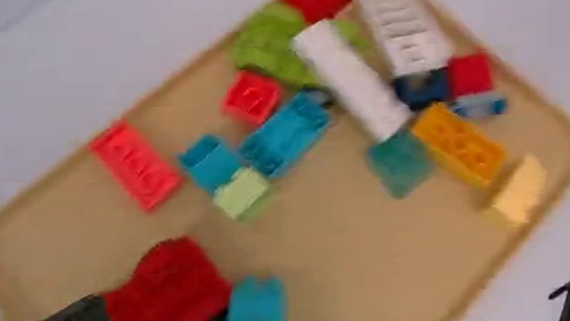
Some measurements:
If a robot sorting these two by position mixed up its rule and ordered them left-to-right instead of right-to-left, which comes first, the pale yellow block at pixel 520,194 or the teal block at pixel 400,161?
a) the teal block b) the pale yellow block
a
Turn the image a quarter turn counterclockwise. Which of the orange-yellow brick at pixel 455,141 or the pale yellow block at pixel 520,194 would then be further right?
a) the pale yellow block b) the orange-yellow brick
a
To push the teal block at pixel 400,161 toward the pale yellow block at pixel 520,194, should I put my hand on the left or right side of the teal block at pixel 400,161, as seen from the camera?
a) right b) left
b
Which way, left or right, should you tell someone standing behind the camera and facing the same way to turn so the orange-yellow brick at pixel 455,141 is straight ahead?
a) left b) right
b
Relative to the orange-yellow brick at pixel 455,141, does the gripper go toward or away from it when sliding slightly right in the camera's view?
a) away from b) toward
b
